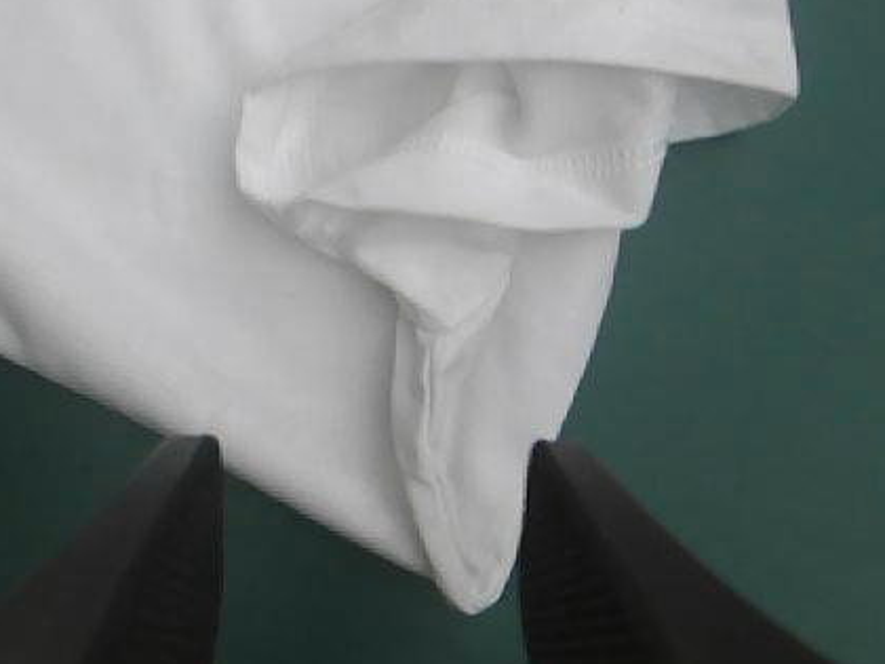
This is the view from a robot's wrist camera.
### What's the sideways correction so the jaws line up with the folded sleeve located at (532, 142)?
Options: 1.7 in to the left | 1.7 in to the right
1.7 in to the right

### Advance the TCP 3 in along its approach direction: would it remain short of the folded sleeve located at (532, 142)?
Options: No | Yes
Yes

